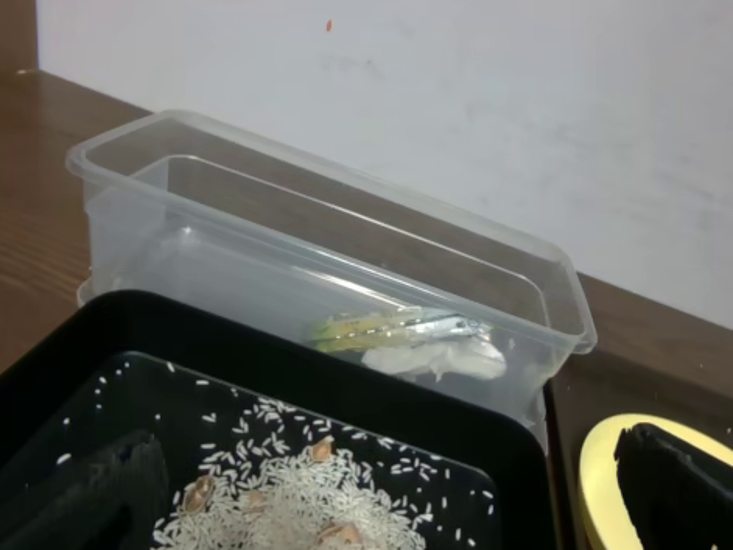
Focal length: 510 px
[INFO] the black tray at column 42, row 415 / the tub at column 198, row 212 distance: 0.124 m
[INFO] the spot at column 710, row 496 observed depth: 0.067 m
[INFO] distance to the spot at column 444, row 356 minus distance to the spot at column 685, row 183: -0.226 m
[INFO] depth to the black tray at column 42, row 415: 0.250 m
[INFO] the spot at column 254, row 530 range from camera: 0.237 m
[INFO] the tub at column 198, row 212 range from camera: 0.272 m
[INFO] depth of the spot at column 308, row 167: 0.391 m
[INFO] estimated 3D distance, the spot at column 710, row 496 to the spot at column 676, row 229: 0.580 m
